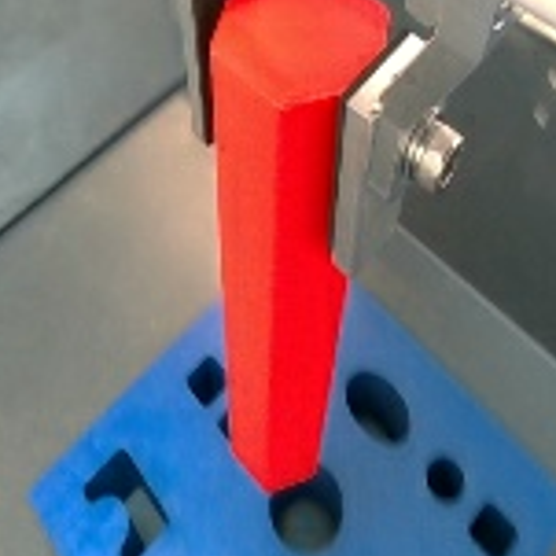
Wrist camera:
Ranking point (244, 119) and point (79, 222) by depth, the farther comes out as point (79, 222).
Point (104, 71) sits 22 inches from the camera.
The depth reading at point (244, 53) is 5 inches.
